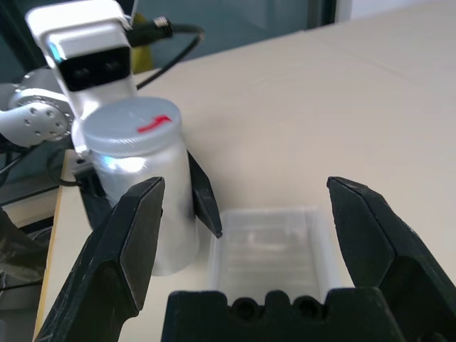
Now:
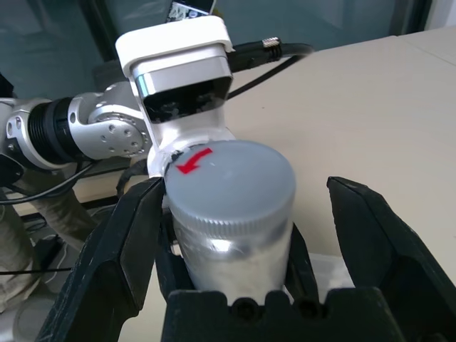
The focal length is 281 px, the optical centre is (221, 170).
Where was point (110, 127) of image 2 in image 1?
[32, 110]
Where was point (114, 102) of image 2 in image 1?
[33, 86]
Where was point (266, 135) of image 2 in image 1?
[197, 123]
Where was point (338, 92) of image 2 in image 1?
[259, 81]
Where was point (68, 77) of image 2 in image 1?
out of view
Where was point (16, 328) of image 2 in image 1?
out of view
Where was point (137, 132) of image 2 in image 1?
[61, 113]
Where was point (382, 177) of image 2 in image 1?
[299, 144]
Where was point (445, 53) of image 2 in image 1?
[344, 43]
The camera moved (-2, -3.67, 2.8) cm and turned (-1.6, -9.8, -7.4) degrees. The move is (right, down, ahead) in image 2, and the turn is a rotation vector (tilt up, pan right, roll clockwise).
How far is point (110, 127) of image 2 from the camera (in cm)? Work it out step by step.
Same point in image 1: (32, 110)
Lens distortion: small
Corrected for the turn = (32, 110) rotated by (1.6, 9.8, 7.4) degrees = (103, 88)
Disparity in y = 88 - 127 = -39 px
Pixels from centre = 88 - 170 = -82 px
Depth = (focal length * move down - pixels from centre * move ahead) / disparity = (281 * (-3.67) - (-82) * 2.8) / (-39) = (-1031.27 - (-229.6)) / (-39) = -801.67 / (-39) = 20.6 cm
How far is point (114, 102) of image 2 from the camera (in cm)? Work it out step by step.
Same point in image 1: (33, 86)
Lens distortion: small
Corrected for the turn = (33, 86) rotated by (1.6, 9.8, 7.4) degrees = (106, 66)
Disparity in y = 66 - 102 = -36 px
Pixels from centre = 66 - 170 = -104 px
Depth = (focal length * move down - pixels from centre * move ahead) / disparity = (281 * (-3.67) - (-104) * 2.8) / (-36) = (-1031.27 - (-291.2)) / (-36) = -740.07 / (-36) = 20.6 cm
